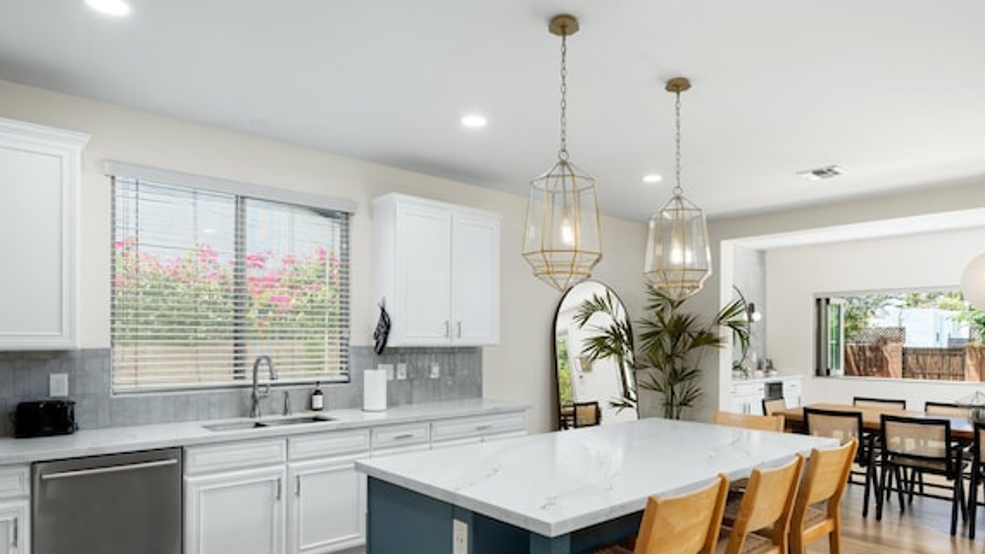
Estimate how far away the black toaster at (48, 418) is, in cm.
300.2
